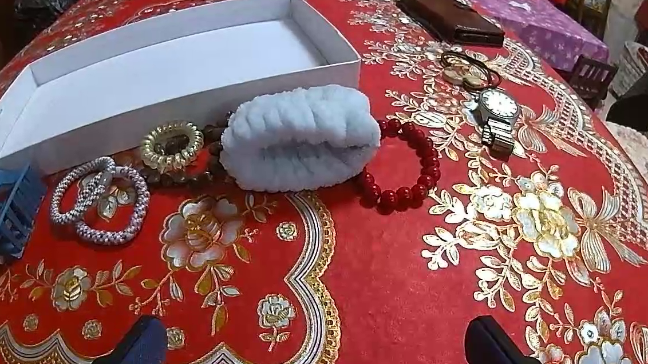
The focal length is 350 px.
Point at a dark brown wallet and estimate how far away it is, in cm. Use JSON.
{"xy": [446, 17], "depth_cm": 34.2}
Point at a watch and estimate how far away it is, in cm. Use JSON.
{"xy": [497, 110], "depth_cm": 23.0}
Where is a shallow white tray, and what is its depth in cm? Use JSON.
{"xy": [90, 100], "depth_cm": 27.3}
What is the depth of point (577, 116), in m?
0.256
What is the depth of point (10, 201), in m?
0.159
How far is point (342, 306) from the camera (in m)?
0.153
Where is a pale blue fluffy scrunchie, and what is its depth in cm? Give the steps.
Pixel: (303, 139)
Edges: (222, 148), (379, 130)
Apparent size = √((379 - 222)² + (148 - 130)²) = 158 px
Real size ≈ 7.9 cm
Depth = focal length × real size / apparent size = 350 × 7.9 / 158 = 17.5 cm
